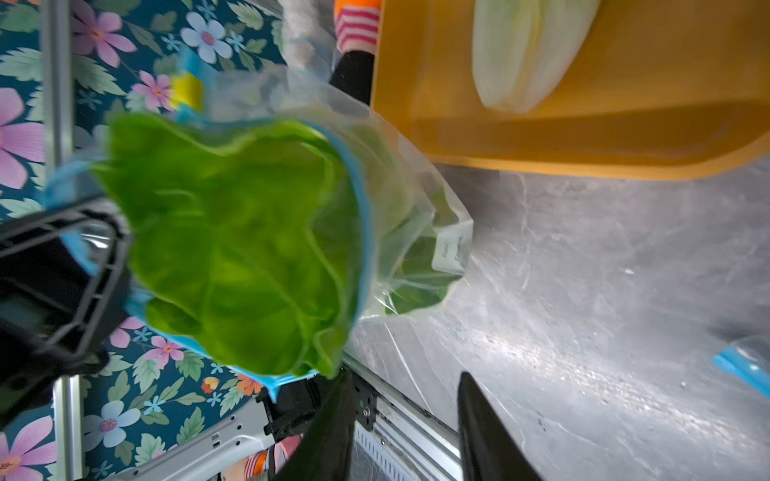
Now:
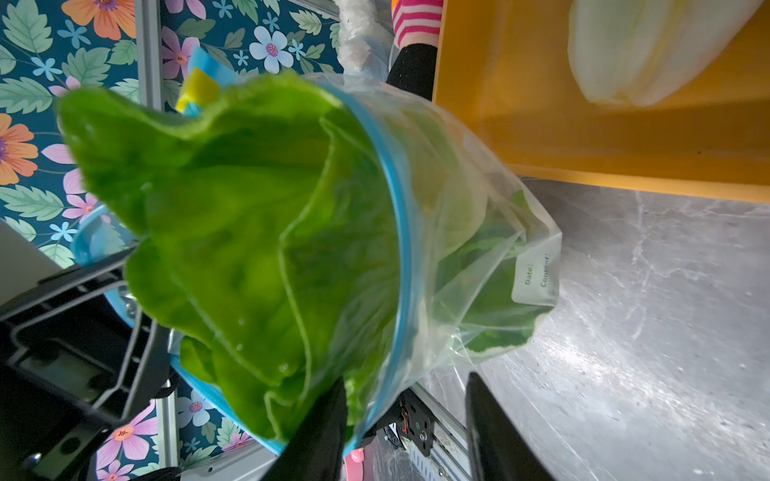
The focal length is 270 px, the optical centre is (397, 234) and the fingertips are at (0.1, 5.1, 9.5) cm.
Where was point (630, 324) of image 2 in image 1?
[520, 278]
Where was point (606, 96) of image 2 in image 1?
[495, 104]
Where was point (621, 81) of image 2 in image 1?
[503, 94]
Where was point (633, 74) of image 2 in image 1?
[509, 90]
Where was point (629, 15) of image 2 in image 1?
[504, 49]
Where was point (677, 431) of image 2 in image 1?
[550, 352]
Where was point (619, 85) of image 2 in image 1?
[502, 96]
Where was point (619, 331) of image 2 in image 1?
[514, 285]
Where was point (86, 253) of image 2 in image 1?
[50, 200]
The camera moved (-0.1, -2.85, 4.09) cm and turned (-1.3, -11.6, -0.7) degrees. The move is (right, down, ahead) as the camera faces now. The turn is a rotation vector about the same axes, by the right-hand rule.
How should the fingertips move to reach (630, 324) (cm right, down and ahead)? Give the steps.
Same point in image 1: (520, 278)
Lens distortion: small
Without the rotation = (520, 278) rotated by (1.3, 11.6, 0.7) degrees = (593, 279)
Disparity in y = 279 - 324 = -45 px
Pixels from centre = 279 - 234 = 45 px
Depth = (focal length × move down - pixels from centre × move ahead) / disparity = (270 × (-2.85) - 45 × 4.09) / (-45) = (-769.5 - 184.05) / (-45) = -953.55 / (-45) = 21.2 cm
Right of the camera ≈ 18.3 cm
Down from the camera ≈ 6.7 cm
From the fingertips = (right, down, depth) - fingertips = (18.3, 6.7, 21.2) - (0.1, 5.1, 9.5) = (18.2, 1.6, 11.7) cm
Between the fingers? no
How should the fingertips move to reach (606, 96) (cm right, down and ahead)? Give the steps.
Same point in image 1: (495, 104)
Lens distortion: small
Without the rotation = (495, 104) rotated by (1.3, 11.6, 0.7) degrees = (566, 84)
Disparity in x = 566 - 606 = -40 px
Pixels from centre = 566 - 397 = 169 px
Depth = (focal length × move right - pixels from centre × move ahead) / disparity = (270 × (-0.1) - 169 × 4.09) / (-40) = (-27 - 691.21) / (-40) = -718.21 / (-40) = 18.0 cm
Right of the camera ≈ 14.0 cm
Down from the camera ≈ -8.5 cm
From the fingertips = (right, down, depth) - fingertips = (14.0, -8.5, 18.0) - (0.1, 5.1, 9.5) = (13.9, -13.6, 8.5) cm
Between the fingers? no
